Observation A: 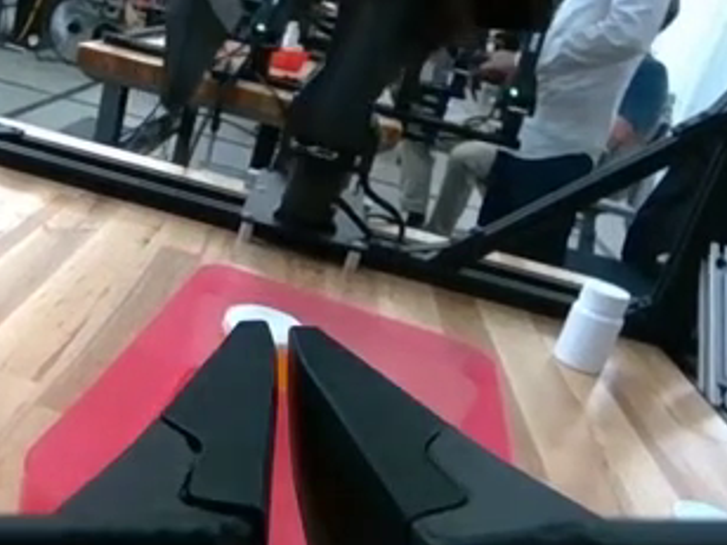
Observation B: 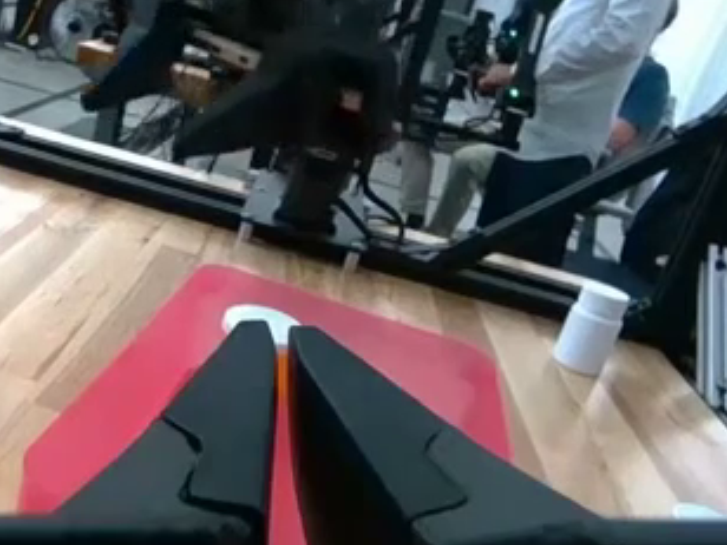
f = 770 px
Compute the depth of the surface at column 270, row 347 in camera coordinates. Roughly 9.9cm from the viewpoint.
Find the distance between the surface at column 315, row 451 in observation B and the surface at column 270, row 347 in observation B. It comes to 1.7cm.
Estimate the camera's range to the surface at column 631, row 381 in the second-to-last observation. About 68.9cm.
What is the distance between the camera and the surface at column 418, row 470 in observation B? That's 6.9cm.
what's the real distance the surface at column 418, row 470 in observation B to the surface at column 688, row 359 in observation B Just about 75.7cm.
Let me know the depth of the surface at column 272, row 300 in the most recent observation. The camera is 45.9cm from the surface at column 272, row 300 in the most recent observation.
